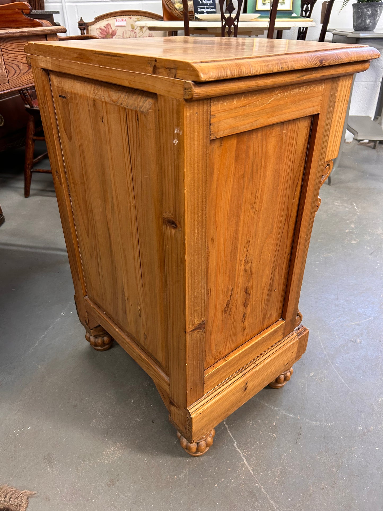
Depth-wise, of the antique wooden chair at pixel (120, 32) and the carved wooden foot at pixel (197, 444), the nearer is the carved wooden foot.
Measured end to end, the recessed panel at pixel (115, 201) is approximately 0.61 m.
The dark wood chair at pixel (32, 139) and the recessed panel at pixel (115, 201) differ in depth, and the closer of them is the recessed panel.
Straight-line distance, the recessed panel at pixel (115, 201) to the carved wooden foot at pixel (197, 444): 0.56 m.
